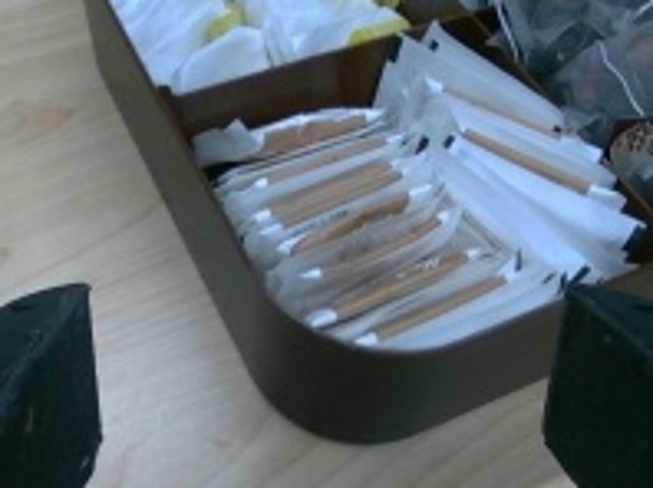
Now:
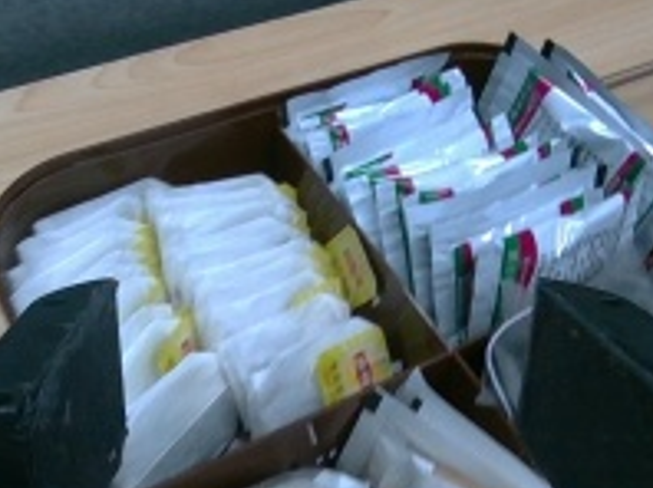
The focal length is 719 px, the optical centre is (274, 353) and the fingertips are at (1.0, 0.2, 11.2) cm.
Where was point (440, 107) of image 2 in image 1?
out of view
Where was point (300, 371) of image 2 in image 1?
[334, 40]
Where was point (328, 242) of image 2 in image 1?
out of view
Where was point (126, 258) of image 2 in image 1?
out of view
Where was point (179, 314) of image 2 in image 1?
[230, 8]
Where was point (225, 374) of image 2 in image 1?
[269, 48]
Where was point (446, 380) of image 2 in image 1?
[461, 30]
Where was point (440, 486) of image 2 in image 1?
[448, 99]
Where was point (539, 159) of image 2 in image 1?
out of view
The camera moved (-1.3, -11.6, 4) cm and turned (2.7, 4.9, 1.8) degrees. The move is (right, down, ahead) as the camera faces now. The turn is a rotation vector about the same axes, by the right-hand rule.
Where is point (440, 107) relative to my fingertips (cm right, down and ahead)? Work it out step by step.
In image 1: out of view, so can't triangulate
Estimated depth ≈ 29.6 cm
Right of the camera = (x - centre x) × depth / focal length = (440 - 274) × 29.6 / 719 = 6.8 cm
Down from the camera = (y - centre y) × depth / focal length = (107 - 353) × 29.6 / 719 = -10.1 cm
Offset = (right, down, depth) - fingertips = (6.8, -10.1, 29.6) - (1.0, 0.2, 11.2) = (5.8, -10.3, 18.4) cm
Would closing now pinch that exact spot? no
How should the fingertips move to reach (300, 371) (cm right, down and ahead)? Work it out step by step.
In image 1: (334, 40)
Lens distortion: small
Without the rotation = (334, 40) rotated by (-2.7, -4.9, -1.8) degrees = (263, 80)
Shift in y = 80 - 371 = -291 px
Pixels from centre = 80 - 353 = -273 px
Depth = (focal length × move down - pixels from centre × move ahead) / shift = (719 × (-11.6) - (-273) × 4) / (-291) = (-8340.4 - (-1092)) / (-291) = -7248.4 / (-291) = 24.9 cm
Right of the camera = (x - centre x) × depth / focal length = (300 - 274) × 24.9 / 719 = 0.9 cm
Down from the camera = (y - centre y) × depth / focal length = (371 - 353) × 24.9 / 719 = 0.6 cm
Offset = (right, down, depth) - fingertips = (0.9, 0.6, 24.9) - (1.0, 0.2, 11.2) = (-0.1, 0.4, 13.7) cm
Would closing now pinch that exact spot? no
